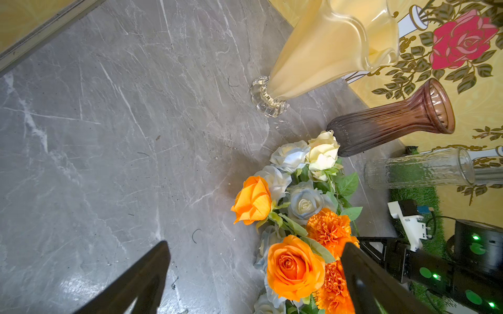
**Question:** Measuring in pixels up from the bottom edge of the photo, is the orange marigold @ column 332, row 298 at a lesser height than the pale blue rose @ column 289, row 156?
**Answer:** yes

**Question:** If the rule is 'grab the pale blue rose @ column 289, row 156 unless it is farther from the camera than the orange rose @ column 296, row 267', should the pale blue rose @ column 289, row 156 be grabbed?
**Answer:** no

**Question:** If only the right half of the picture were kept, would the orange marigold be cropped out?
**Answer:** no

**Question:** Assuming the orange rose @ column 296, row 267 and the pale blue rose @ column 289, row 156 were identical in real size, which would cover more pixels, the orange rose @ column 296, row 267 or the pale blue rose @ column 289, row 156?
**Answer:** the orange rose

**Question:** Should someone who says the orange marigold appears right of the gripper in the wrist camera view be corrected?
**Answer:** no

